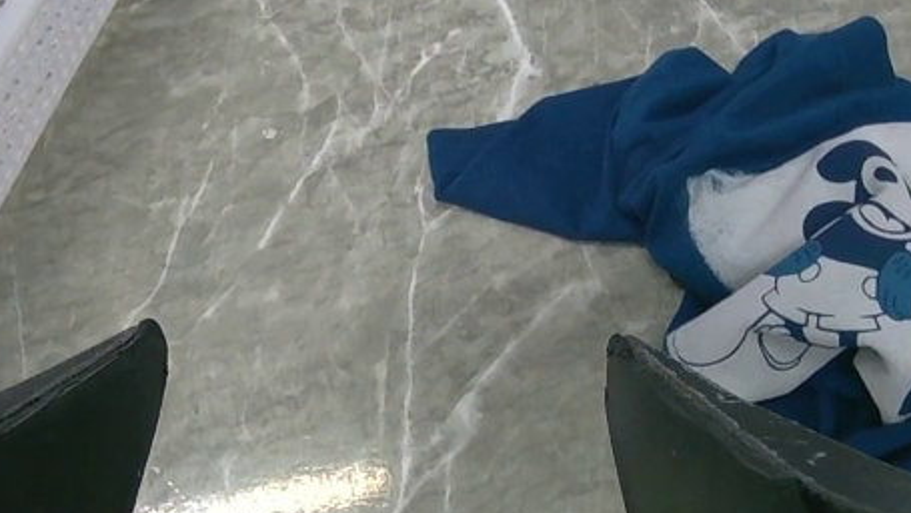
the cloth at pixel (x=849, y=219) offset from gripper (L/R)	6.6 in right
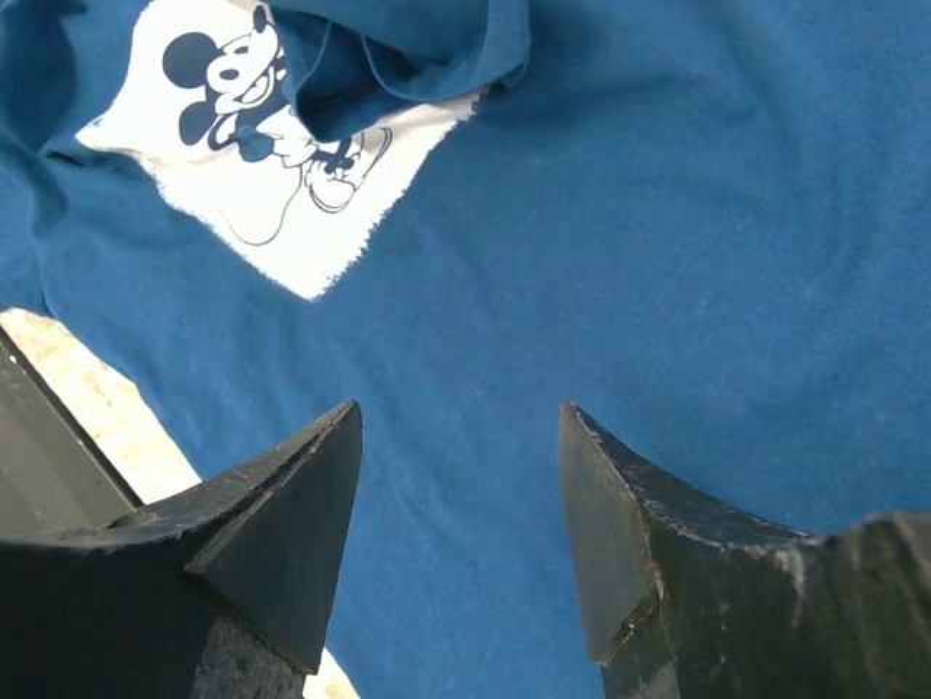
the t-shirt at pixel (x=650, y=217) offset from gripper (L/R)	2.8 in right
